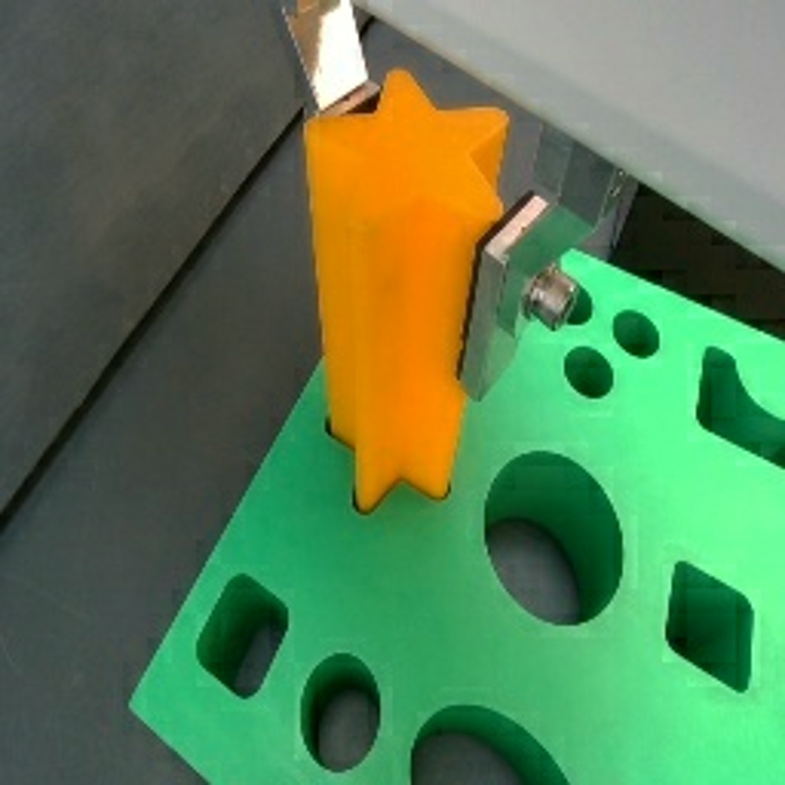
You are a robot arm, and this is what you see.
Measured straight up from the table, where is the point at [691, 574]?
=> about 44 mm
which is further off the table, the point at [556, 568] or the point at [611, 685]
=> the point at [611, 685]
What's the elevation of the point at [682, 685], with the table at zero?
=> about 49 mm
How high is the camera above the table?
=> about 226 mm
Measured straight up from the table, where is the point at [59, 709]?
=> about 0 mm
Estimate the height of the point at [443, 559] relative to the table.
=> about 57 mm
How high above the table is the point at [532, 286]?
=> about 145 mm
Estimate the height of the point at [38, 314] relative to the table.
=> about 36 mm
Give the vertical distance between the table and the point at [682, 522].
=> about 49 mm
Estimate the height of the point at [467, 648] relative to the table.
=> about 52 mm
